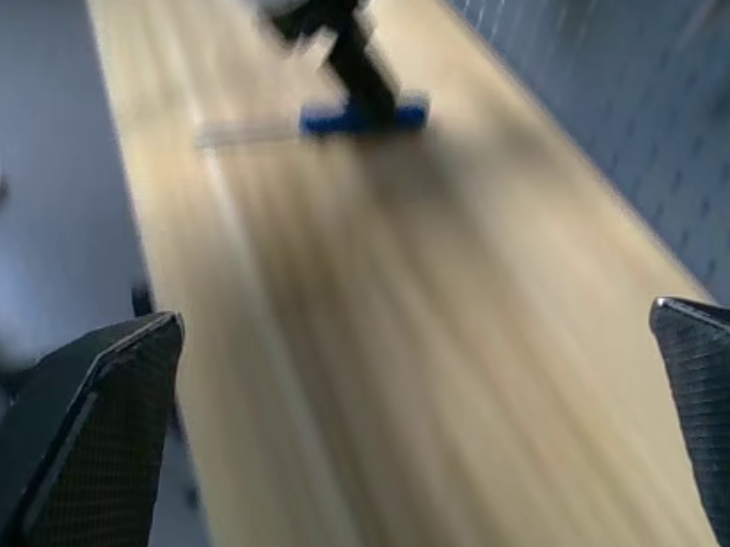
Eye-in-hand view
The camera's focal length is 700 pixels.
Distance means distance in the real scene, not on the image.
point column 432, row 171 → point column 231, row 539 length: 25.8 cm
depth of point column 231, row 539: 26.9 cm
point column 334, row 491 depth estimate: 28.7 cm
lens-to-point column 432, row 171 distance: 44.0 cm
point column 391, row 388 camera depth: 32.5 cm
